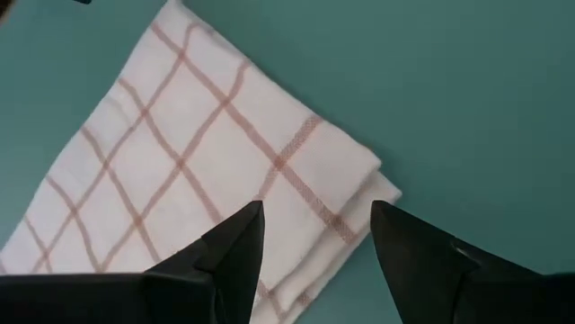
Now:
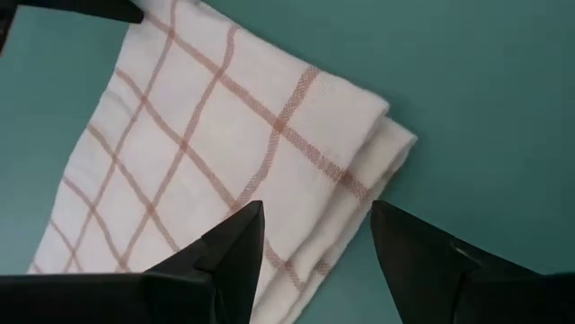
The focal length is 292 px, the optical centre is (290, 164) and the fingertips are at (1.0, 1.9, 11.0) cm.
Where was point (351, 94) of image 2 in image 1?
[349, 147]
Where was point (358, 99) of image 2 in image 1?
[355, 152]
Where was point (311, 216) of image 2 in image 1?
[300, 250]
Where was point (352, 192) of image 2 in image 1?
[339, 234]
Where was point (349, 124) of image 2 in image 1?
[344, 173]
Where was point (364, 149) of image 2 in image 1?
[355, 197]
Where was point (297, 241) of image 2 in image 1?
[284, 272]
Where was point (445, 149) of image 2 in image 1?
[424, 206]
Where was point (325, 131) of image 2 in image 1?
[321, 176]
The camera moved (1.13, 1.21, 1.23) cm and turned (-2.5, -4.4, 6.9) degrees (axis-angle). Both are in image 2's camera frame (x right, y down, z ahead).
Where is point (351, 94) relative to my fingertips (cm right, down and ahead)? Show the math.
In image 1: (349, 147)
Lens distortion: small
With the camera's turn undone = (349, 147) rotated by (2.5, 4.4, -6.9) degrees = (370, 125)
Disparity in y = 125 - 94 = 31 px
Pixels from centre = 125 - 164 = -39 px
Depth = (focal length * move down - pixels from centre * move ahead) / disparity = (292 * 1.21 - (-39) * 1.23) / 31 = (353.32 - (-47.97)) / 31 = 401.29 / 31 = 12.9 cm
Right of the camera = (x - centre x) * depth / focal length = (351 - 290) * 12.9 / 292 = 2.7 cm
Down from the camera = (y - centre y) * depth / focal length = (94 - 164) * 12.9 / 292 = -3.1 cm
Offset = (right, down, depth) - fingertips = (2.7, -3.1, 12.9) - (1.0, 1.9, 11.0) = (1.7, -5.0, 1.9) cm
Is that point where the fingertips would close? no
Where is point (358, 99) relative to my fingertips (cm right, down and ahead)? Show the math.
In image 1: (355, 152)
Lens distortion: small
With the camera's turn undone = (355, 152) rotated by (2.5, 4.4, -6.9) degrees = (376, 130)
Disparity in y = 130 - 99 = 31 px
Pixels from centre = 130 - 164 = -34 px
Depth = (focal length * move down - pixels from centre * move ahead) / disparity = (292 * 1.21 - (-34) * 1.23) / 31 = (353.32 - (-41.82)) / 31 = 395.14 / 31 = 12.7 cm
Right of the camera = (x - centre x) * depth / focal length = (358 - 290) * 12.7 / 292 = 3.0 cm
Down from the camera = (y - centre y) * depth / focal length = (99 - 164) * 12.7 / 292 = -2.8 cm
Offset = (right, down, depth) - fingertips = (3.0, -2.8, 12.7) - (1.0, 1.9, 11.0) = (2.0, -4.7, 1.7) cm
Is that point where the fingertips would close? no
